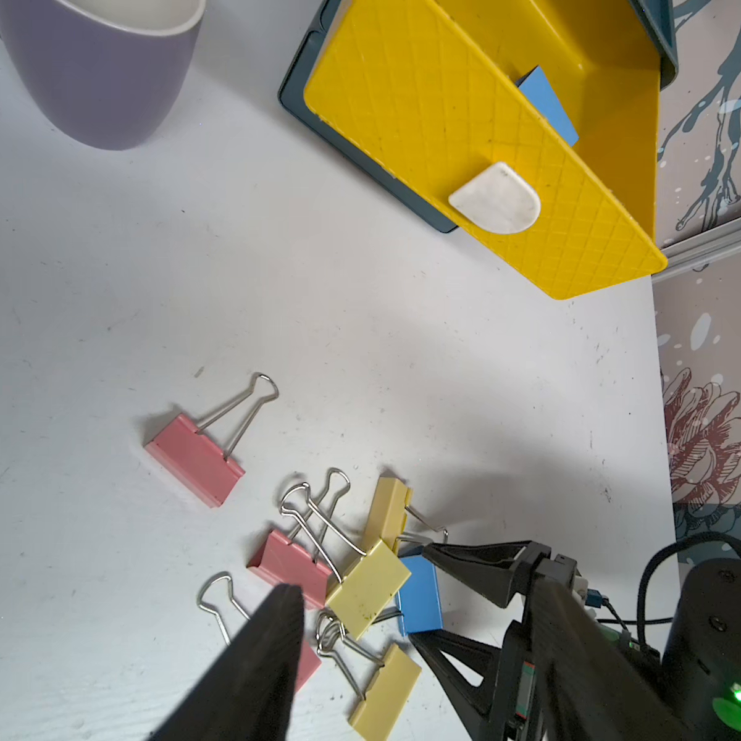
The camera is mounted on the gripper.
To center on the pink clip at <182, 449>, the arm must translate left.
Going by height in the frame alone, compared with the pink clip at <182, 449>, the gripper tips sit lower.
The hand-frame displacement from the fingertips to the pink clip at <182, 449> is 135 millimetres left, 60 millimetres down and 127 millimetres forward.
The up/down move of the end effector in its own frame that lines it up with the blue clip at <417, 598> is 190 millimetres down.
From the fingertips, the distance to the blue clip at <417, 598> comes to 233 millimetres.
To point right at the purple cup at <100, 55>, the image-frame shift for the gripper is up.
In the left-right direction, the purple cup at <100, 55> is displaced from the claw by 142 millimetres left.
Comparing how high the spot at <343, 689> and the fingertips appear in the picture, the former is lower.
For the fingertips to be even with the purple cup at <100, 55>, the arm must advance 160 millimetres.
